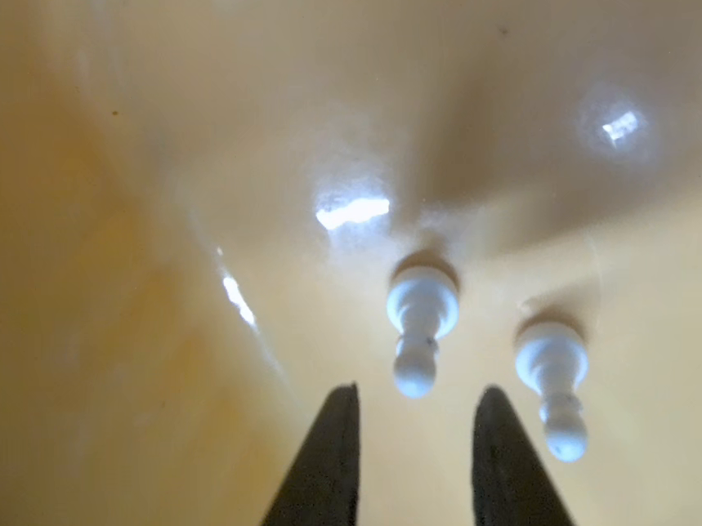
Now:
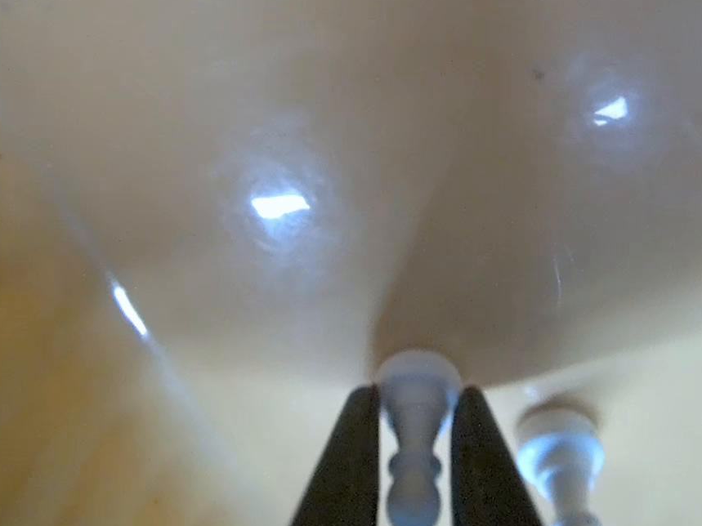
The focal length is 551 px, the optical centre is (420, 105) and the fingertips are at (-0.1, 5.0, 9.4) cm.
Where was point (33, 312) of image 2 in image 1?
[135, 231]
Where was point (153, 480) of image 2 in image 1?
[218, 377]
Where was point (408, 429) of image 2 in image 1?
[418, 320]
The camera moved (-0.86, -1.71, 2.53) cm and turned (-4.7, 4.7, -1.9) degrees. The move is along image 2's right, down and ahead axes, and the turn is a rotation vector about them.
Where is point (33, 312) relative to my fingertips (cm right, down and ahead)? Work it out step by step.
In image 1: (135, 231)
Lens distortion: small
Corrected for the turn = (135, 231) rotated by (4.7, -4.7, 1.9) degrees = (76, 179)
Shift in y = 179 - 312 = -133 px
Pixels from centre = 179 - 105 = 74 px
Depth = (focal length · move down - pixels from centre · move ahead) / shift = (551 · (-1.71) - 74 · 2.53) / (-133) = (-942.21 - 187.22) / (-133) = -1129.43 / (-133) = 8.5 cm
Right of the camera ≈ -6.0 cm
Down from the camera ≈ 3.0 cm
Offset = (right, down, depth) - fingertips = (-6.0, 3.0, 8.5) - (-0.1, 5.0, 9.4) = (-5.9, -2.0, -0.9) cm
Would the fingertips close on that exact spot? no
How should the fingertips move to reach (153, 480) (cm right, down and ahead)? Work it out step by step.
In image 1: (218, 377)
Lens distortion: small
Corrected for the turn = (218, 377) rotated by (4.7, -4.7, 1.9) degrees = (165, 324)
Shift in y = 324 - 480 = -156 px
Pixels from centre = 324 - 105 = 219 px
Depth = (focal length · move down - pixels from centre · move ahead) / shift = (551 · (-1.71) - 219 · 2.53) / (-156) = (-942.21 - 554.07) / (-156) = -1496.28 / (-156) = 9.6 cm
Right of the camera ≈ -4.7 cm
Down from the camera ≈ 6.2 cm
Offset = (right, down, depth) - fingertips = (-4.7, 6.2, 9.6) - (-0.1, 5.0, 9.4) = (-4.6, 1.2, 0.2) cm
Would the fingertips close on that exact spot? maybe
